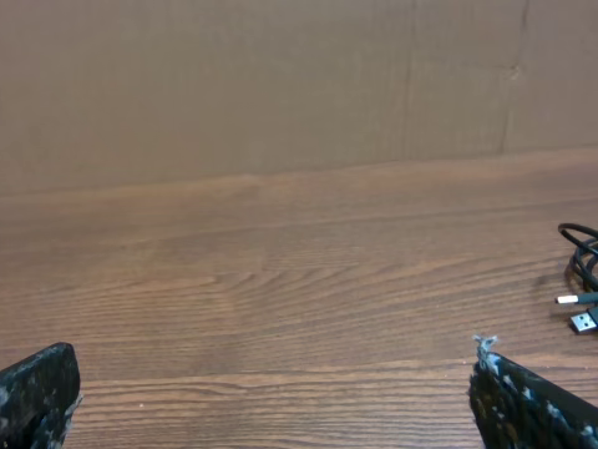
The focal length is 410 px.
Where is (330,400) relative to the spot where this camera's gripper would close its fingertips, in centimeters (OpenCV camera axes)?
(2.7, 8.7, 18.2)

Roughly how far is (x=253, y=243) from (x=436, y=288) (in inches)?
7.80

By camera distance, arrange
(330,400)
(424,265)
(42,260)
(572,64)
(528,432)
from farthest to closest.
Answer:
(572,64)
(42,260)
(424,265)
(330,400)
(528,432)

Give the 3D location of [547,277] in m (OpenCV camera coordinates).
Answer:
(0.222, 0.047, 0.370)

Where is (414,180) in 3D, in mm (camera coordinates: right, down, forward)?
(157, -61, 563)

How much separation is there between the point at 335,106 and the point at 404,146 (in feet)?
0.398

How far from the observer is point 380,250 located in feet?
1.393

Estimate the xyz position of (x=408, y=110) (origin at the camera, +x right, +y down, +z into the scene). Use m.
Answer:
(0.155, -0.163, 0.587)

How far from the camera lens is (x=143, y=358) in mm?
319

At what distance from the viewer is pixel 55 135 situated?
1.930 feet

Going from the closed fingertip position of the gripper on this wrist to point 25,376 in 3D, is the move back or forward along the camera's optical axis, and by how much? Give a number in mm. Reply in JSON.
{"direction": "back", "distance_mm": 22}

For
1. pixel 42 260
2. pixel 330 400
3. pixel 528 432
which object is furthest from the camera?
pixel 42 260

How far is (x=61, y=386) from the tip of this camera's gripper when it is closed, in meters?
0.048

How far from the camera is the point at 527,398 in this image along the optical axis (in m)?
0.077

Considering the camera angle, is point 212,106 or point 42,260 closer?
point 42,260

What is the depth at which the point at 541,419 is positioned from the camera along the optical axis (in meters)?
0.074

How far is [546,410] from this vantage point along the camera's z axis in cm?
7.2

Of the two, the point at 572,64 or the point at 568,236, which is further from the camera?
the point at 572,64

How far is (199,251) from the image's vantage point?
1.468 feet

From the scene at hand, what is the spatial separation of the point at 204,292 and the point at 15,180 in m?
0.454

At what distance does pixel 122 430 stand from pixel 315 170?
43.8 cm

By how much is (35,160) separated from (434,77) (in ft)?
1.986

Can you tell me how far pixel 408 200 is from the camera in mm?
514

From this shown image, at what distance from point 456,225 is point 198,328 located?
296 millimetres

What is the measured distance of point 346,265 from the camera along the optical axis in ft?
1.337

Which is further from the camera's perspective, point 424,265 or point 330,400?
point 424,265

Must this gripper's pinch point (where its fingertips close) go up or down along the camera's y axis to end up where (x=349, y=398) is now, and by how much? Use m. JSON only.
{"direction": "down", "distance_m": 0.085}
